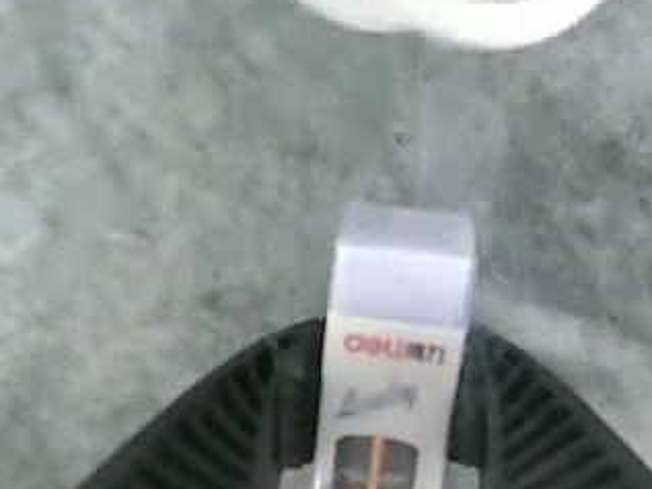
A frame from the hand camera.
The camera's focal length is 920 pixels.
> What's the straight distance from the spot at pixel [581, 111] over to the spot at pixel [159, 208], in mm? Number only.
74
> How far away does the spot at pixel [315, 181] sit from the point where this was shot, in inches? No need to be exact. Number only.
6
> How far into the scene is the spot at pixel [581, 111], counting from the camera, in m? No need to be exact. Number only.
0.15
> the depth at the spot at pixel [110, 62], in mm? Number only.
163
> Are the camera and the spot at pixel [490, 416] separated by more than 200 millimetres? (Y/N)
N
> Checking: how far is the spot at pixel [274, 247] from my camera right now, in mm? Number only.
163
